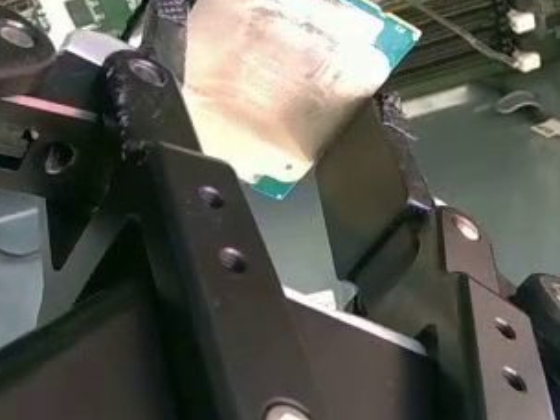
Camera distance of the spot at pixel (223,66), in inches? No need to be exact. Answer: around 6 in
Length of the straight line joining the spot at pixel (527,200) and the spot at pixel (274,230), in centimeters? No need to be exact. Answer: around 10 cm
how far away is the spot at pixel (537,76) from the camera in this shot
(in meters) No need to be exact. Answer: around 0.33 m
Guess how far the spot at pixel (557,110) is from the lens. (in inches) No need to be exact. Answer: around 12 in
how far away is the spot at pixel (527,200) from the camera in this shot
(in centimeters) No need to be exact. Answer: around 28 cm
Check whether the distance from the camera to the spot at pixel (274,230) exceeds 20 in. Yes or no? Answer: no
